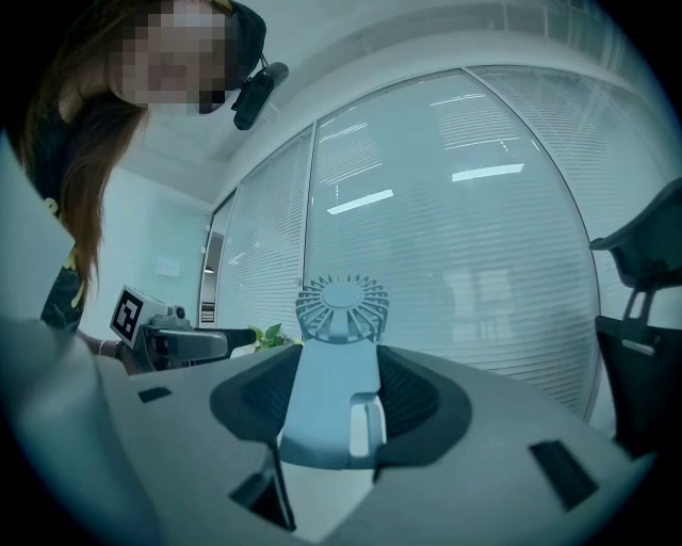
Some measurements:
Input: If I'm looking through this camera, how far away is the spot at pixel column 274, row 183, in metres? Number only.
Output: 1.038
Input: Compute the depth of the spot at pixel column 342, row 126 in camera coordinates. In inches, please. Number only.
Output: 30.9
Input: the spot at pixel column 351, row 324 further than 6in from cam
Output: no
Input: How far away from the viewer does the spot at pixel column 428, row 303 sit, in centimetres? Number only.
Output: 44.3
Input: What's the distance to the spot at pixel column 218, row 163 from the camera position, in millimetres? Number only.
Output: 1978
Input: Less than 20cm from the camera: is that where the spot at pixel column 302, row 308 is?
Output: yes
